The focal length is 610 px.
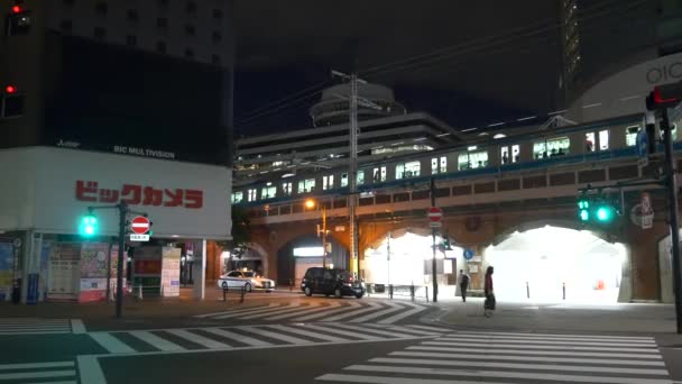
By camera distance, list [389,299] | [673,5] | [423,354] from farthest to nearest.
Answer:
[673,5], [389,299], [423,354]

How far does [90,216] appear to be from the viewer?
22.4 meters

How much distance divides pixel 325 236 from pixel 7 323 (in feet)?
96.4

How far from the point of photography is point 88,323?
20.1 meters

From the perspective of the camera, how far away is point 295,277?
56.8 meters

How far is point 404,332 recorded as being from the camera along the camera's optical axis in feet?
61.0

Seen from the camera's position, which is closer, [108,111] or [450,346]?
[450,346]

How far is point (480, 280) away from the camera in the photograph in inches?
1513

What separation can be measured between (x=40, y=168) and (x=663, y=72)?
188 ft

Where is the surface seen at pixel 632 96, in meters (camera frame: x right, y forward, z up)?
(30.21, 62.84, 9.95)

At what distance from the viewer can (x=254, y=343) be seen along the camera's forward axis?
15.4m

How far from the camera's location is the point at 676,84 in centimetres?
1592

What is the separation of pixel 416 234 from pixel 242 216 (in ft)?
66.4

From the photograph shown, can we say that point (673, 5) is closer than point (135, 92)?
No

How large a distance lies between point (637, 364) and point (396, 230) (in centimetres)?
3386

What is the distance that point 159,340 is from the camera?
15.8 meters

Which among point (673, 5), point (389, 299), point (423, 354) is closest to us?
point (423, 354)

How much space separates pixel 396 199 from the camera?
45719 millimetres

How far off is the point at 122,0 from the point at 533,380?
28.6 meters

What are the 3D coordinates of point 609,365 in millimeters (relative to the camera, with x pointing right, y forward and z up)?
(5240, 11812, -3380)

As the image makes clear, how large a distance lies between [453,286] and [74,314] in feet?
85.5

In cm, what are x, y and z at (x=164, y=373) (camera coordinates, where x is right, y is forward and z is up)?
(-321, 1102, -330)
